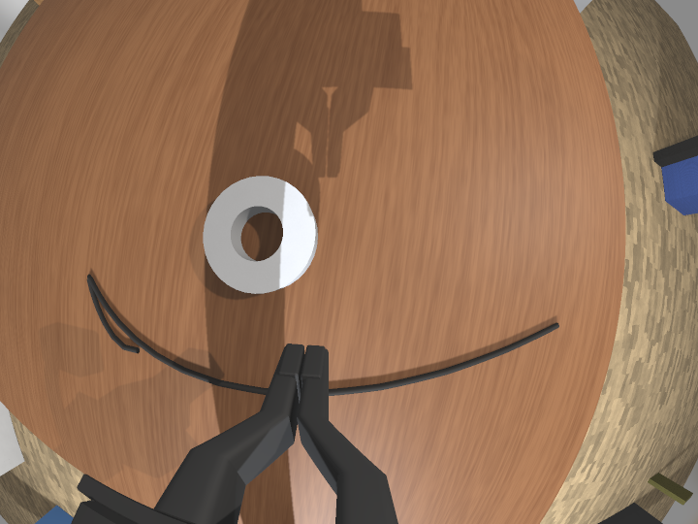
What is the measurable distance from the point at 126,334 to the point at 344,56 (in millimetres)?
268

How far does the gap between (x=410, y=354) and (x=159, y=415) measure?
19.9 centimetres

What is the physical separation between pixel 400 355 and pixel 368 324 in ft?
0.099

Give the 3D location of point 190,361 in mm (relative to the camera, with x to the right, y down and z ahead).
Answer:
(-111, 70, 174)

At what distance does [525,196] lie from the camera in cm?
18.6

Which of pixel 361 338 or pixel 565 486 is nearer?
pixel 361 338

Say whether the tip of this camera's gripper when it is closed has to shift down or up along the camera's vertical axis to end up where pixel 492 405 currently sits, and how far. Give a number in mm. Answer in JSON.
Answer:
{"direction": "down", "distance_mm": 68}

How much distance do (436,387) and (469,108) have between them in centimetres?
20.5

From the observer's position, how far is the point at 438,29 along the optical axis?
0.187 m

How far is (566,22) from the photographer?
7.74 inches

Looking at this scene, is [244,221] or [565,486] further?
[565,486]

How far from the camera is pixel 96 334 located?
0.171 meters

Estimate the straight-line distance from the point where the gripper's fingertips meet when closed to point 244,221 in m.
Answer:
0.109

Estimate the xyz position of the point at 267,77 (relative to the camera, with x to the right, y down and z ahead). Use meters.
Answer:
(-0.061, -0.139, 0.181)

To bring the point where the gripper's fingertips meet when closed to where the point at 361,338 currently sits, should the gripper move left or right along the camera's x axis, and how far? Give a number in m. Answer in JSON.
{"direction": "right", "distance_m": 0.023}

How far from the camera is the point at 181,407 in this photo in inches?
6.79

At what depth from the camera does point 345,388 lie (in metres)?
0.174

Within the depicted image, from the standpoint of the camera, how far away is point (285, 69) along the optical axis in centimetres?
18.2

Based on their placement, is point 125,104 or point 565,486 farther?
point 565,486

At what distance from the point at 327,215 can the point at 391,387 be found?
4.63 inches

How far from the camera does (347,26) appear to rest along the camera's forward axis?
18.4 cm

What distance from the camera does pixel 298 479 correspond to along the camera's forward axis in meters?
0.174

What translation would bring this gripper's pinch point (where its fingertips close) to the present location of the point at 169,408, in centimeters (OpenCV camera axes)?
(-12.2, 7.2, 6.8)

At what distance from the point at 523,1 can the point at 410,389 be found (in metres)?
0.421

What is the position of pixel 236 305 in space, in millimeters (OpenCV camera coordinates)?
(-73, 28, 176)
